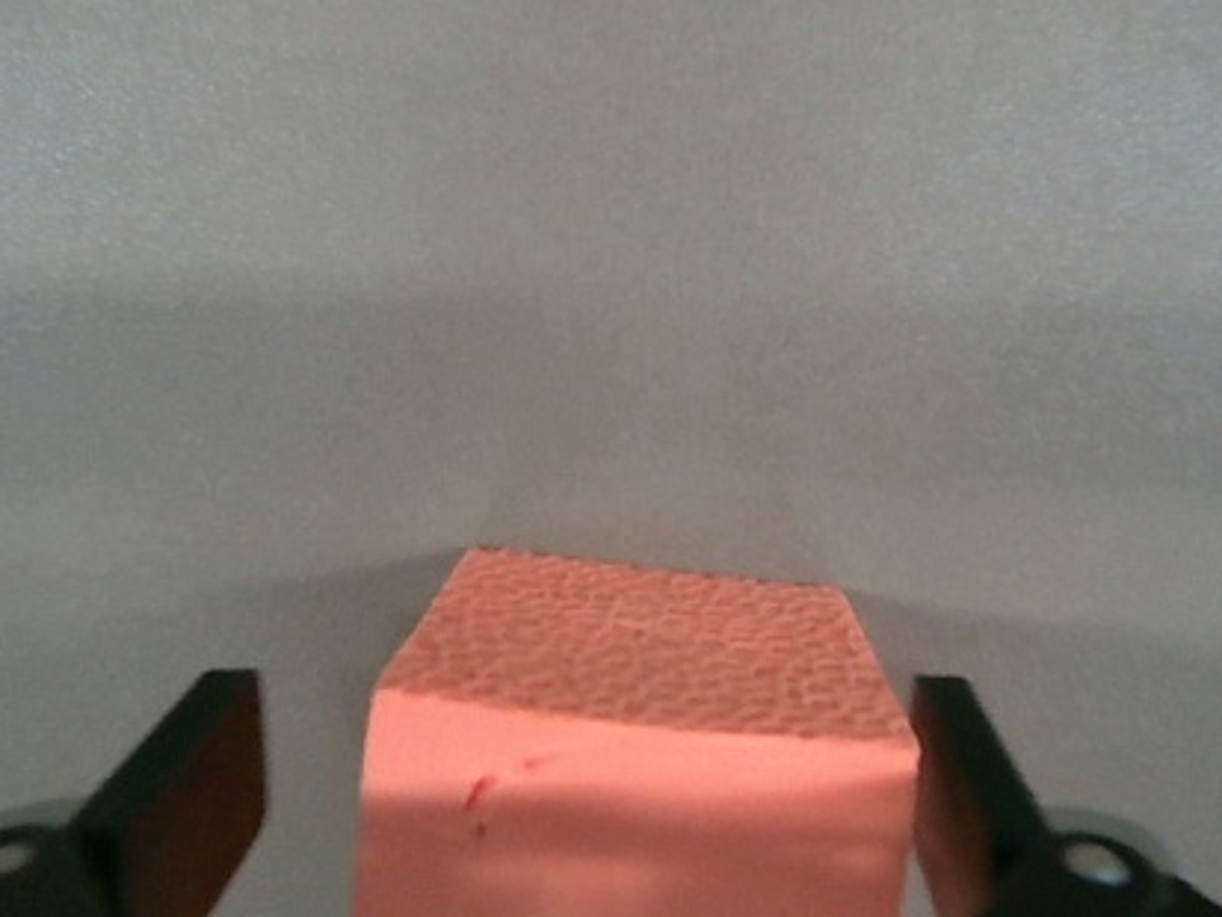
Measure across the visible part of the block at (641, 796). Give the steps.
Actual size ≈ 5.6 cm
Edges: (366, 773), (908, 820)
Size in pixels = √((908 − 366)² + (820 − 773)²) = 544 px
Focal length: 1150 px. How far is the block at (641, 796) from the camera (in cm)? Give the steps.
Depth = focal length × actual size / size in pixels = 1150 × 5.6 / 544 = 11.8 cm
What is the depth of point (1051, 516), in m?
0.172
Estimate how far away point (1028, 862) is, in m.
0.108
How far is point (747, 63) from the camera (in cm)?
17.0
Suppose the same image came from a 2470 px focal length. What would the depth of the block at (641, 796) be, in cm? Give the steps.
Depth = focal length × actual size / size in pixels = 2470 × 5.6 / 544 = 25.4 cm
